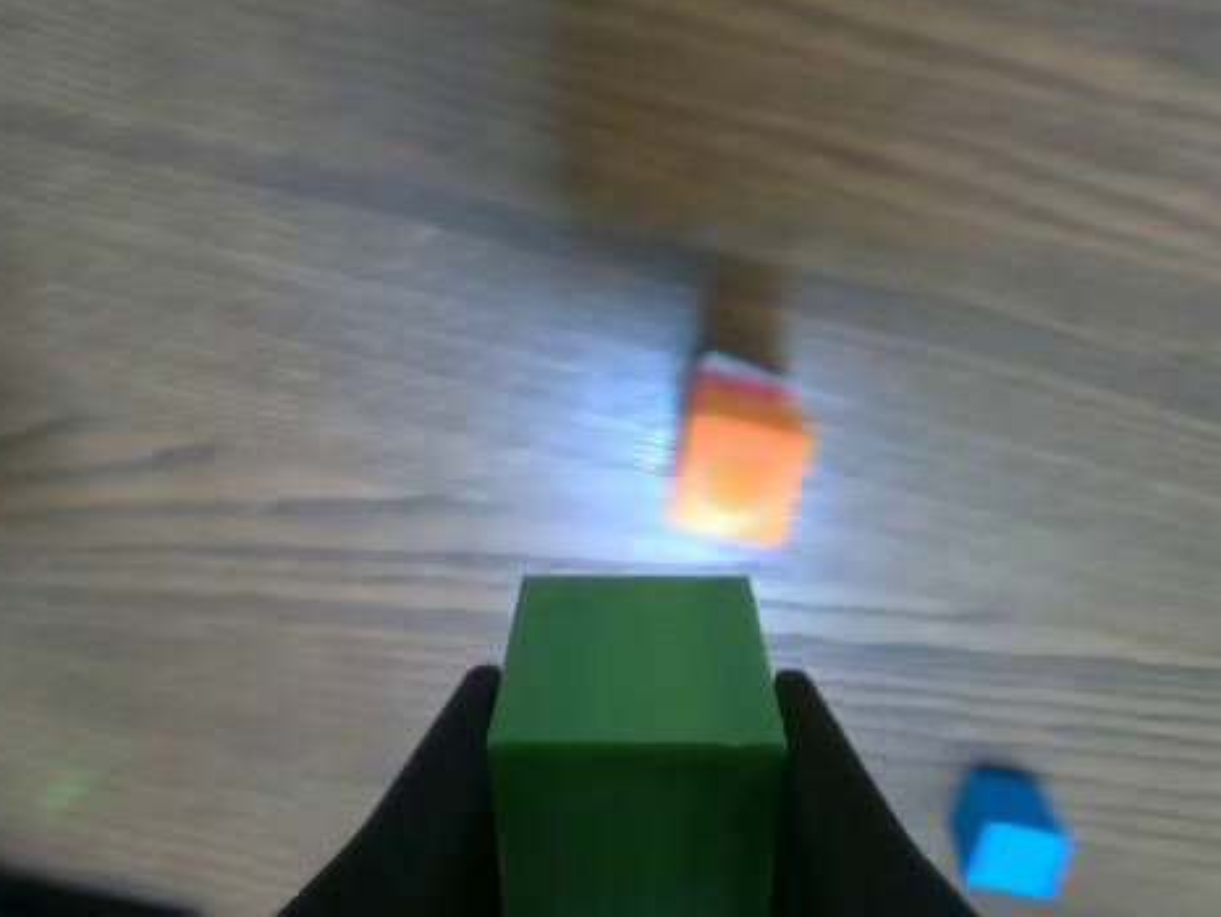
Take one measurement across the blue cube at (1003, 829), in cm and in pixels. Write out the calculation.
Actual span: about 3.7 cm
Opposite edges: (949, 820), (1070, 841)
Apparent span = sqrt((1070 - 949)^2 + (841 - 820)^2) = 123 px
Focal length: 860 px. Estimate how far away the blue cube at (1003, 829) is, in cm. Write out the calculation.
Depth = focal length * actual span / apparent span = 860 * 3.7 / 123 = 25.9 cm
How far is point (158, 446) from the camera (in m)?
0.276
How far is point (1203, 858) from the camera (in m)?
0.293
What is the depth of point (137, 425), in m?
0.274
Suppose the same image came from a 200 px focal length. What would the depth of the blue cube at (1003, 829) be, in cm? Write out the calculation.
Depth = focal length * actual span / apparent span = 200 * 3.7 / 123 = 6.0 cm
